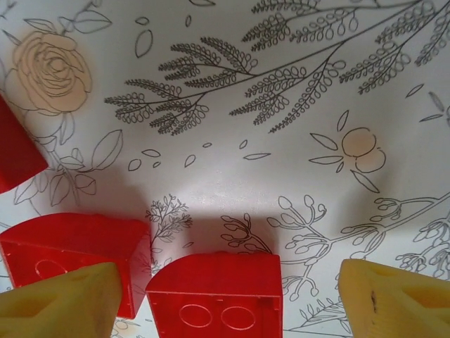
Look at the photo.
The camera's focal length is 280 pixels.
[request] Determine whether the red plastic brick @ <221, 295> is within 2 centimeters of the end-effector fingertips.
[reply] Yes
